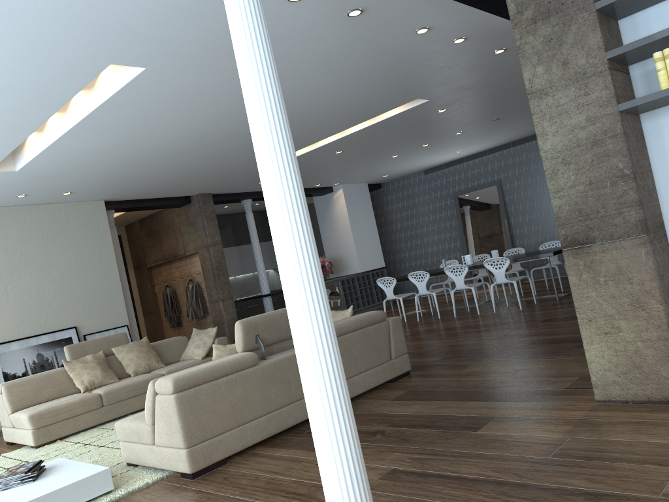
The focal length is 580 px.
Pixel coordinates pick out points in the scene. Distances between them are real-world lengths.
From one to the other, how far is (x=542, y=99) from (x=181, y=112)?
137 inches

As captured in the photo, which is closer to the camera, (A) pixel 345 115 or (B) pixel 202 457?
(B) pixel 202 457

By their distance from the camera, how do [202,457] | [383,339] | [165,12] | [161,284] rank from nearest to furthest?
[165,12] < [202,457] < [383,339] < [161,284]

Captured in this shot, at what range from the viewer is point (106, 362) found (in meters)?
7.10

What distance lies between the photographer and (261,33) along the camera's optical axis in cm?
234

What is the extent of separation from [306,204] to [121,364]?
5752 millimetres

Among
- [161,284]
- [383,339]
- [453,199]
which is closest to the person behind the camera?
[383,339]

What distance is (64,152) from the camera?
6193mm

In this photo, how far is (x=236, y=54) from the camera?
2372 millimetres

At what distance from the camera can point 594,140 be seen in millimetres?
3497

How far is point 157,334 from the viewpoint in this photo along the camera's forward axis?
12.1 m

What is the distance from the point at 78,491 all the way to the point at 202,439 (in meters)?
0.84

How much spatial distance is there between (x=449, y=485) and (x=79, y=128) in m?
4.62

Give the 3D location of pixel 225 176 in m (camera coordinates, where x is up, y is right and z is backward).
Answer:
(1.21, -1.78, -9.42)

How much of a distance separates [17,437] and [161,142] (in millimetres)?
3554

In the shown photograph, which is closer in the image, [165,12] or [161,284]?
[165,12]

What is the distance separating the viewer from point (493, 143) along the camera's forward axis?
12006mm

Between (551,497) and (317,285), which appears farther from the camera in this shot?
(551,497)

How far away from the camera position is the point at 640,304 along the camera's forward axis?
3439 millimetres

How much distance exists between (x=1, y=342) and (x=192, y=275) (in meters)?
3.84

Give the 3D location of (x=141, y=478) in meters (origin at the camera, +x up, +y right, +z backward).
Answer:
(-1.61, -1.37, -4.12)

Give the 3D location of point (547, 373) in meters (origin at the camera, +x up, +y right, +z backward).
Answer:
(-0.99, 1.71, -4.67)

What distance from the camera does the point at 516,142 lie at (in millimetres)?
12253
